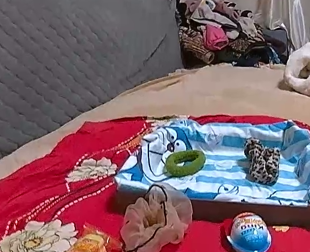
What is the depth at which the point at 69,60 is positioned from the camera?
1.067 meters

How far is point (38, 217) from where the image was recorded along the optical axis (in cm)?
41.9

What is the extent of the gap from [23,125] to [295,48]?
237.3cm

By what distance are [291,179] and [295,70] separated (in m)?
0.871

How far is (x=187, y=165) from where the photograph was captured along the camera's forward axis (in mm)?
501

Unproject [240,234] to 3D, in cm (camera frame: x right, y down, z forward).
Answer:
(9.4, 11.9, 29.5)

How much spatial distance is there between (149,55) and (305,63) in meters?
0.813

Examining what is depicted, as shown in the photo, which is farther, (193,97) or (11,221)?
(193,97)

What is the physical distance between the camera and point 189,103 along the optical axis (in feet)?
3.210

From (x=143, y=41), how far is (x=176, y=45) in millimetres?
428

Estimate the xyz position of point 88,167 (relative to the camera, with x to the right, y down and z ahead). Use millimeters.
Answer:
(-134, 76, 566)

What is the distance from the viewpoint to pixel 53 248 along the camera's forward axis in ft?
1.107

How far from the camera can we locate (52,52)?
0.993 meters

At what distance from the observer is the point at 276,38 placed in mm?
2279

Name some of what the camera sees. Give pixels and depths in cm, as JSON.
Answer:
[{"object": "egg toy", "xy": [251, 240], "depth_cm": 28.3}]

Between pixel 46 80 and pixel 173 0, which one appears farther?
pixel 173 0

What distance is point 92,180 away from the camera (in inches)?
20.13

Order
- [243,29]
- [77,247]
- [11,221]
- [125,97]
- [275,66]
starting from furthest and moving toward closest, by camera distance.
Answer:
1. [243,29]
2. [275,66]
3. [125,97]
4. [11,221]
5. [77,247]
